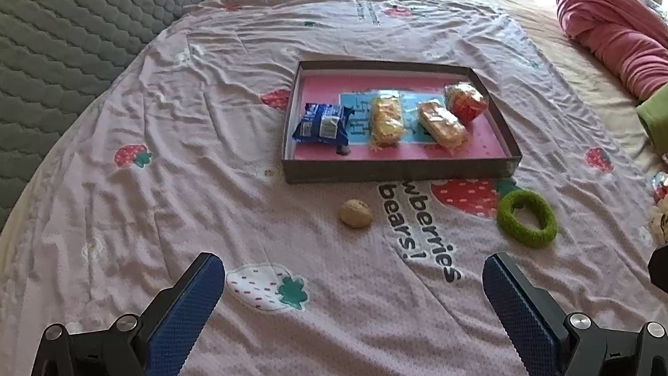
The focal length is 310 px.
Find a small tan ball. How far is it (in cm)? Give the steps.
Position in the image: (355, 213)
Edges: (340, 207), (372, 221)
Apparent span = sqrt((372 - 340)**2 + (221 - 207)**2) = 35 px
Physical span ~ 3.7 cm
Distance = focal length * physical span / apparent span = 310 * 3.7 / 35 = 32.8 cm
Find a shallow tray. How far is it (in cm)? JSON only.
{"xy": [401, 169], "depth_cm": 36.7}
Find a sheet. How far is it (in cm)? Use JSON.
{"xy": [311, 364], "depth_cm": 21.9}
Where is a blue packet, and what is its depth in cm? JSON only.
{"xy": [322, 123], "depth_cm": 39.5}
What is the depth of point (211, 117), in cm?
43.9
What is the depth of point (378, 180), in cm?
38.0
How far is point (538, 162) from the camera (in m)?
0.403
